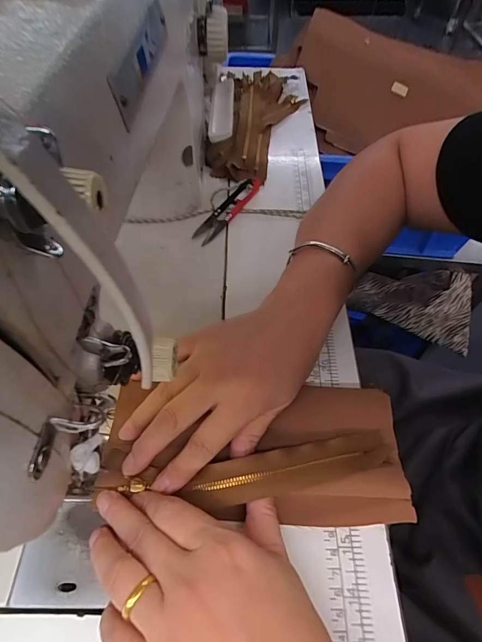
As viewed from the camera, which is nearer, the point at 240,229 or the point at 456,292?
the point at 240,229

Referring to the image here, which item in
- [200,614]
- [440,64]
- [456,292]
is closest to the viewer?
[200,614]

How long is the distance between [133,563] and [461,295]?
2.511 feet

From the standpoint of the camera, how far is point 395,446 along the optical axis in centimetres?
26.6

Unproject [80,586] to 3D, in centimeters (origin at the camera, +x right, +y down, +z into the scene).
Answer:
(-9.6, 15.9, 22.0)

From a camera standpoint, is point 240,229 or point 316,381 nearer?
point 316,381

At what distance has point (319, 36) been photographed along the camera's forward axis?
56.8 cm

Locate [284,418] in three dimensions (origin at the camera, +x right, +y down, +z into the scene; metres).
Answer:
(0.033, 0.074, 0.277)

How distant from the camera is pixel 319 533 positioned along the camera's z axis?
239 millimetres

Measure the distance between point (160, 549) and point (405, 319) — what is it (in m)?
0.71

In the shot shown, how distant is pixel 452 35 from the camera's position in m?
2.14

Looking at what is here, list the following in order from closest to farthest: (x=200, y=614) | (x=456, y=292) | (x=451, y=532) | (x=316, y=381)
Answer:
1. (x=200, y=614)
2. (x=316, y=381)
3. (x=451, y=532)
4. (x=456, y=292)

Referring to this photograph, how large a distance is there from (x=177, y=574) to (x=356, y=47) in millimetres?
748

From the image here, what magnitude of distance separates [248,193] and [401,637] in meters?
0.39

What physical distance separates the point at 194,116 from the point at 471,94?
559 millimetres

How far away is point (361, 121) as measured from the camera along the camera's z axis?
24.64 inches

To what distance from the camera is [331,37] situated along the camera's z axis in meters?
0.58

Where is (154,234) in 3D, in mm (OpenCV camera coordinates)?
(-88, -88, 374)

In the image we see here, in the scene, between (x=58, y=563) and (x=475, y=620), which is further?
(x=475, y=620)

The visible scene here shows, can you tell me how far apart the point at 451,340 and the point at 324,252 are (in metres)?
0.60

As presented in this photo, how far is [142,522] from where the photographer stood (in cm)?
21.2

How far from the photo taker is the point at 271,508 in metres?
0.23

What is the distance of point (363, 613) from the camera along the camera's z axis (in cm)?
21.8
